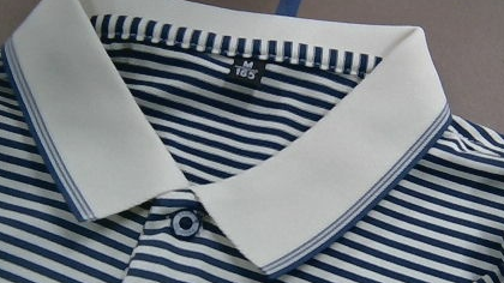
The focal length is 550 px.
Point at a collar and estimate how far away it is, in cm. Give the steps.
Position in the image: (283, 209)
Edge pixels: (21, 102), (415, 162)
Size in pixels = √((415 - 21)² + (162 - 102)²) = 399 px
Real size ≈ 16.1 cm
Depth = focal length · real size / size in pixels = 550 · 16.1 / 399 = 22.2 cm
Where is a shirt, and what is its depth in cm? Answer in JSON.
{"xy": [214, 256], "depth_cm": 21.1}
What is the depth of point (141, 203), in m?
0.213
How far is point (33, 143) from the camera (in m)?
0.223
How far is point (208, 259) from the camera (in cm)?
21.0
